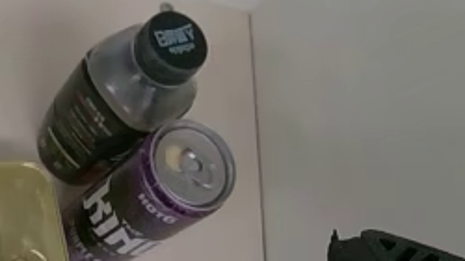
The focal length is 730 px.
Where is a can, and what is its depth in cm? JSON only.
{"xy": [179, 176], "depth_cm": 40.4}
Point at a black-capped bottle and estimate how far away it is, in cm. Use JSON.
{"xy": [131, 86], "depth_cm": 43.0}
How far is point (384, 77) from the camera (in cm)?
49.8
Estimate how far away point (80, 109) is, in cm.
45.9
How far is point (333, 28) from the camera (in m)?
0.56
